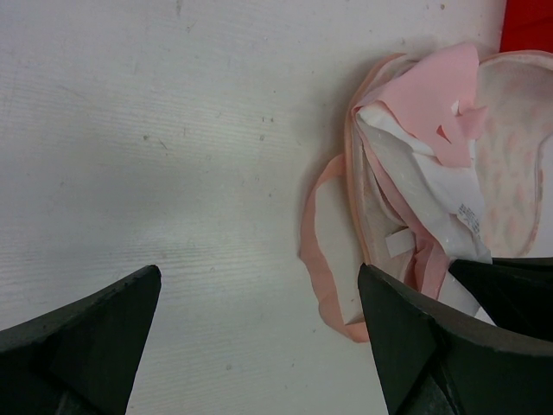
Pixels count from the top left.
[request] Say how far point [407, 56] is from point [416, 258]. I need it in cm.
[reply] 18.2
[request] Measure how far point [368, 234] and point [223, 93] are from each other. I need it in cm.
[reply] 16.8
[request] Give me the depth of point [368, 234]. I need it in cm.
[reply] 29.7
[request] What is the depth value of point [416, 258]? I need it in cm.
[reply] 29.8
[request] From the camera's point of view, which is nearer: point [407, 56] or point [157, 202]?
[reply] point [157, 202]
